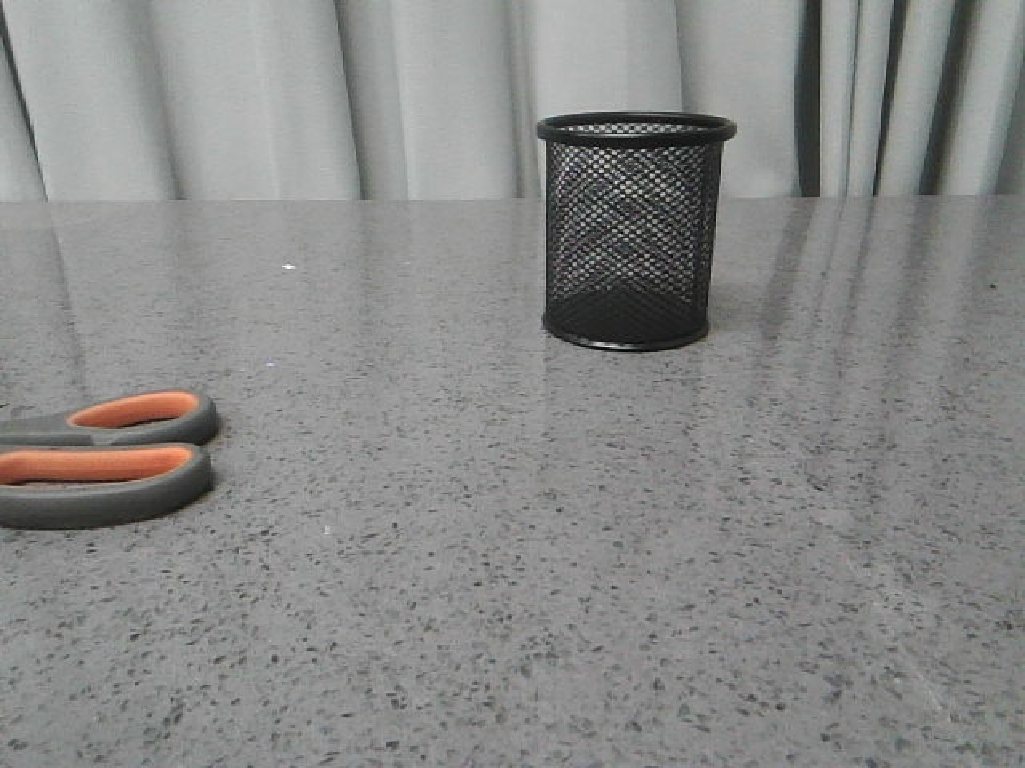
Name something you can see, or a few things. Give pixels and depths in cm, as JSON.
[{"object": "grey orange handled scissors", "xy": [132, 455], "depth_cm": 25.6}, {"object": "black wire mesh bucket", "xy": [630, 215], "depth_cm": 33.4}, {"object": "grey pleated curtain", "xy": [103, 101], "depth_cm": 64.1}]
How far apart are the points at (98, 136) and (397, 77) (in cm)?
25.2
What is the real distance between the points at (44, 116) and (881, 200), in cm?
72.0
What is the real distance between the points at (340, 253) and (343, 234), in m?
0.017
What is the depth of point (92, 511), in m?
0.232
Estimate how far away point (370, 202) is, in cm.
71.9
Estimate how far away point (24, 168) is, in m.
0.661
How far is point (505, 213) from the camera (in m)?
0.688
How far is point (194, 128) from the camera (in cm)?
69.8
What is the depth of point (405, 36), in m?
0.629
